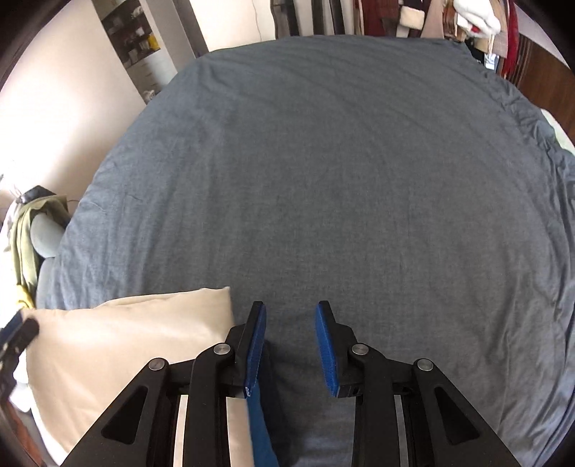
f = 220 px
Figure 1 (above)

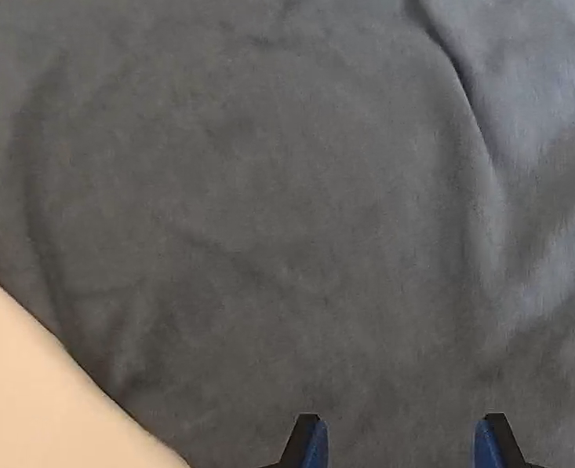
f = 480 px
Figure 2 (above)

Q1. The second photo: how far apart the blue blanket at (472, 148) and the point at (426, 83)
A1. 4.6 cm

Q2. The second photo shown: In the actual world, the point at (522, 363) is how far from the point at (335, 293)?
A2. 6.8 cm

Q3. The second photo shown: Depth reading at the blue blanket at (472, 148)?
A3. 18.4 cm

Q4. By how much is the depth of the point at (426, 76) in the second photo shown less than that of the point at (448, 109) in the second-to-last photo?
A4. 14.2 cm

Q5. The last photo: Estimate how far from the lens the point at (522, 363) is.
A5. 13.6 cm

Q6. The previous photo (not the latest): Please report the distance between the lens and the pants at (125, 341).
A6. 13.9 cm

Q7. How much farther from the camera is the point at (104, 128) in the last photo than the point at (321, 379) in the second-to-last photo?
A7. 4.8 cm

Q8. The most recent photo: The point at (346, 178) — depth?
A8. 19.3 cm

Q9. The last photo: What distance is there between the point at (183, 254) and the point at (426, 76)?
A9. 13.4 cm

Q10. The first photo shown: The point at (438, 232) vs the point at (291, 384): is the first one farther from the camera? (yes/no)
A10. yes

